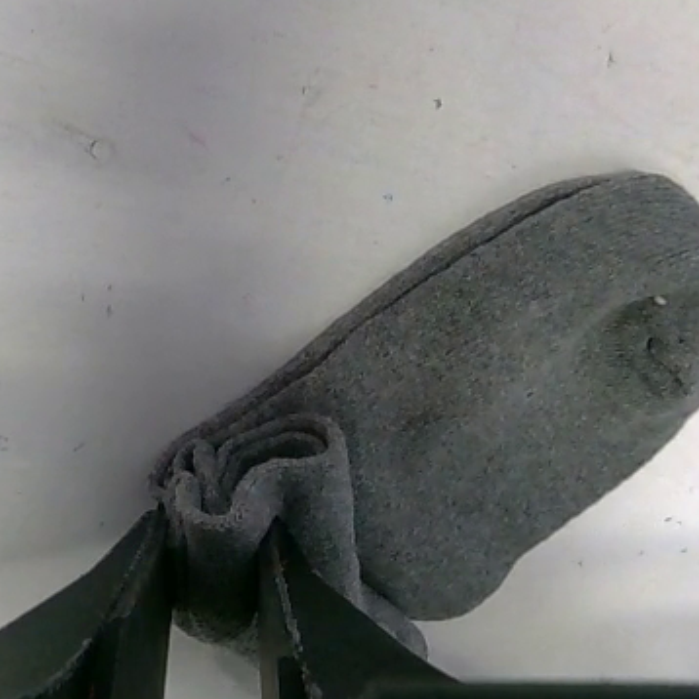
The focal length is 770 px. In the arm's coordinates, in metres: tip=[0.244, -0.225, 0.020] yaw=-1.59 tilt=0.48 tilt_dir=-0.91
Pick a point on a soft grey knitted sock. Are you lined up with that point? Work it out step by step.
Soft grey knitted sock: at (526, 366)
Going straight down, the gripper lands at: (216, 531)
Offset right in the image ≈ 0.072 m
Offset up in the image ≈ 0.020 m
Image right, in the arm's axes = (cos(yaw), sin(yaw)) = (cos(-1.59), sin(-1.59)) = (-0.019, -1.000)
Image up, in the arm's axes = (-sin(yaw), cos(yaw)) = (1.000, -0.019)
Move = offset right · image right + offset up · image up = 0.072 · (-0.019, -1.000) + 0.020 · (1.000, -0.019) = (0.019, -0.072) m
Goal = tip + move = (0.244, -0.225) + (0.019, -0.072) = (0.263, -0.297) m
Length of the move = √(0.019² + (-0.072)²) = 0.074 m
Lined up (within 0.02 m)? 0.074 ≥ 0.02, so no
